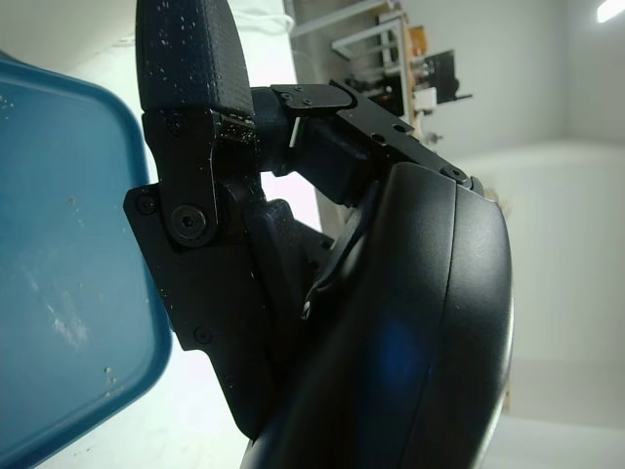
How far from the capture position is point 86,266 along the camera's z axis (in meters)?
0.213

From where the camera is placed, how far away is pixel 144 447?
244 mm

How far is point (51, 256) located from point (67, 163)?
0.215 feet

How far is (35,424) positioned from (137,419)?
7.6cm

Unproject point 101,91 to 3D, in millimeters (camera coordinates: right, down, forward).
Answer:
(-153, -105, 221)

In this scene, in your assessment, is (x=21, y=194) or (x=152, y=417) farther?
(x=152, y=417)

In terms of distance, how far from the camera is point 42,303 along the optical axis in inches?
7.44

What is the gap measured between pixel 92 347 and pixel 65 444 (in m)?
0.062

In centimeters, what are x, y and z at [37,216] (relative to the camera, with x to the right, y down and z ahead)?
(-17.2, -0.9, 18.9)

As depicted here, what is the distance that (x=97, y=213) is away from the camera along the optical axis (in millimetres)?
220

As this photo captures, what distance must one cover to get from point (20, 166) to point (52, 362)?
0.423ft

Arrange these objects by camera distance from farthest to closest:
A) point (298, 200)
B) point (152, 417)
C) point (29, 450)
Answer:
1. point (298, 200)
2. point (152, 417)
3. point (29, 450)

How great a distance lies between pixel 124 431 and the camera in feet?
0.758

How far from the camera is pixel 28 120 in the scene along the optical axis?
7.28 inches

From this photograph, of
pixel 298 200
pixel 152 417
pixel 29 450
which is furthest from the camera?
pixel 298 200

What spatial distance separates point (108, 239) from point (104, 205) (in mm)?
27

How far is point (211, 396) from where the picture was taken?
0.314 m

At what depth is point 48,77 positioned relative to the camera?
0.623 feet

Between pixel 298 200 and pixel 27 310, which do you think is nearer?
pixel 27 310

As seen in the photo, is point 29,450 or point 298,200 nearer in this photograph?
point 29,450

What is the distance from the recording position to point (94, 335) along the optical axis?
0.711ft

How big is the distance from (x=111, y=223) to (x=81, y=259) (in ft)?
0.112

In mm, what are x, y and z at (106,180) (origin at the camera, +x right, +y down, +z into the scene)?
(-152, -38, 227)
